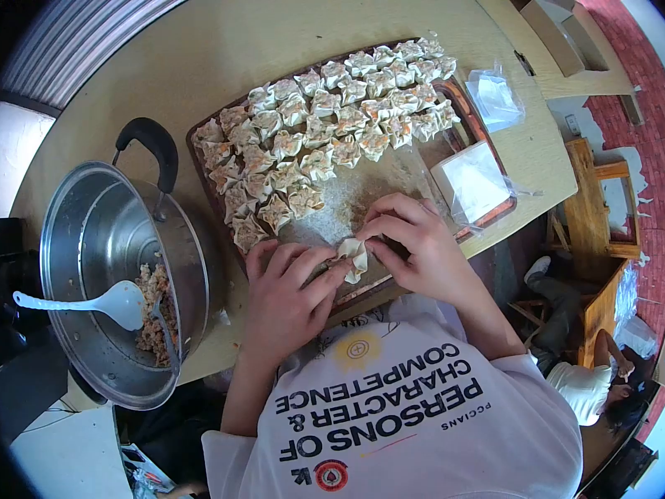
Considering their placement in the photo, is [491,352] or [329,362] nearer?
[329,362]

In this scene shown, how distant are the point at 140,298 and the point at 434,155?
17.91 inches

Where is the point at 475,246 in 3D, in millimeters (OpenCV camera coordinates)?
(200, -6, 317)

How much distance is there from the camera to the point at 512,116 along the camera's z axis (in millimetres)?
296

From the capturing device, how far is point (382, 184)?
29.0 cm

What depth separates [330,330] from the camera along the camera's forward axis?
12.80 inches

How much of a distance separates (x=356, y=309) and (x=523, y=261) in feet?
5.27

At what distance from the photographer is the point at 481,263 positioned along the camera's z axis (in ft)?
4.60

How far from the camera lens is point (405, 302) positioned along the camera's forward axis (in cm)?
34.2

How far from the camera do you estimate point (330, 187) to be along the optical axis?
28.8 centimetres

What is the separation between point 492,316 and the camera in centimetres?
26.6

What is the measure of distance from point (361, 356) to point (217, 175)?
253 millimetres

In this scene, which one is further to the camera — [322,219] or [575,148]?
[575,148]

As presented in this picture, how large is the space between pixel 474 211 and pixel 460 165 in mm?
58

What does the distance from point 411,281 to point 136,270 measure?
1.233 ft

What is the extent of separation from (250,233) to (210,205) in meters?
0.07

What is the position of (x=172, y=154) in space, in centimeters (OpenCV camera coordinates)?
(-12.3, -7.2, 15.7)

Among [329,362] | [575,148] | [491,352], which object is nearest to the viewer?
[329,362]

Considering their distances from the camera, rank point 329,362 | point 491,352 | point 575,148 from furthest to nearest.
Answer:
point 575,148, point 491,352, point 329,362

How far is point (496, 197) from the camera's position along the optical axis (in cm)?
26.4

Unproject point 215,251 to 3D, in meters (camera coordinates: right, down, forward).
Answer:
(-0.145, 0.002, 0.292)

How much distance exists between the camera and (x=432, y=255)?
228mm
